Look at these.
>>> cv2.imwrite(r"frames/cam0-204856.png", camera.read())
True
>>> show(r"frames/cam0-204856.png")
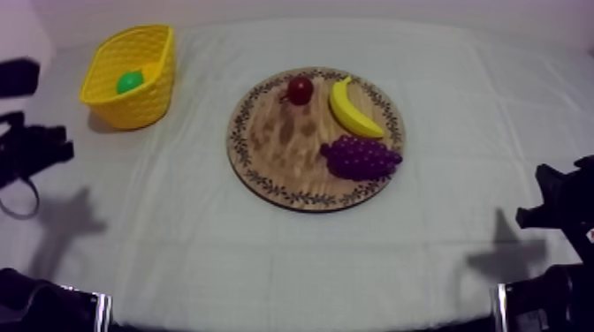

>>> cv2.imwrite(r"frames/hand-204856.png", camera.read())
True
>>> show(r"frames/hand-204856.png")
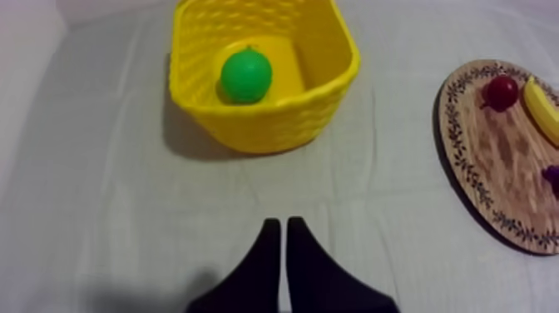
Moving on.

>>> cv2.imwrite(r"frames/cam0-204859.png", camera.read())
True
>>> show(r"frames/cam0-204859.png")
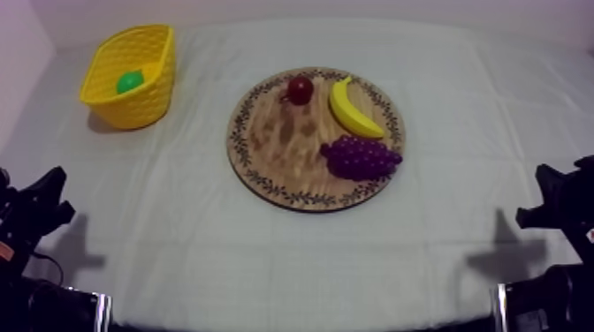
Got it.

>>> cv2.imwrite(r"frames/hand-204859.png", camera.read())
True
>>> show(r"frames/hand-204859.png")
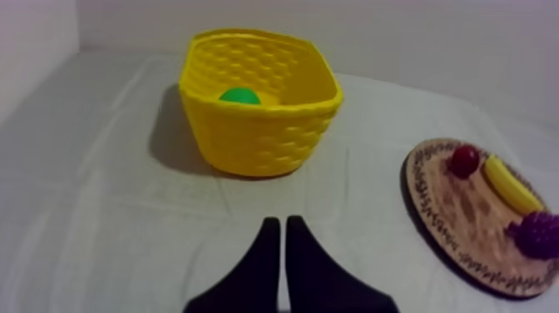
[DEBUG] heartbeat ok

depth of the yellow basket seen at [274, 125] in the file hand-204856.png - 30.9cm
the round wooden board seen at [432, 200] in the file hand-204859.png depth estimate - 41.6cm
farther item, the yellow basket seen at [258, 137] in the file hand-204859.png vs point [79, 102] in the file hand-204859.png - Point [79, 102] in the file hand-204859.png
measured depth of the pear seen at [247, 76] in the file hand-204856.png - 37.7cm
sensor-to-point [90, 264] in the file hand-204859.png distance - 26.6cm
